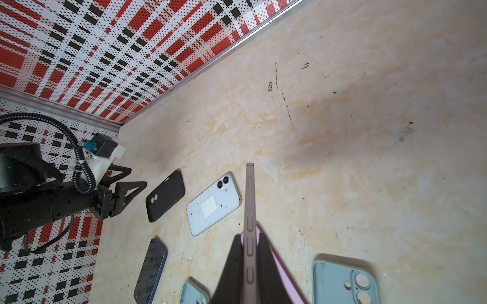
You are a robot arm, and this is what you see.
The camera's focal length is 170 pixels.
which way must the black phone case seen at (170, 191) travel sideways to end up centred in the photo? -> Right
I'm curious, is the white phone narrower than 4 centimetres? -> No
